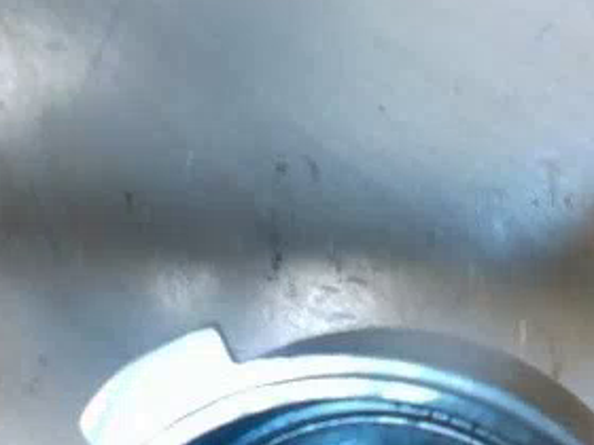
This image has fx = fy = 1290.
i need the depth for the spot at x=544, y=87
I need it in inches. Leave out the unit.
11.2

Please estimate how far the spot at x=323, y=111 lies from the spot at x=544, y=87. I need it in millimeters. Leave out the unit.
51

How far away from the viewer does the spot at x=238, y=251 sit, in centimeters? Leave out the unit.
30.9

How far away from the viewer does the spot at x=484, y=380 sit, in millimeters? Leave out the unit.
114

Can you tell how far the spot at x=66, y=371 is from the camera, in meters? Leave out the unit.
0.325

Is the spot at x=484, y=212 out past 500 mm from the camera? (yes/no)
No

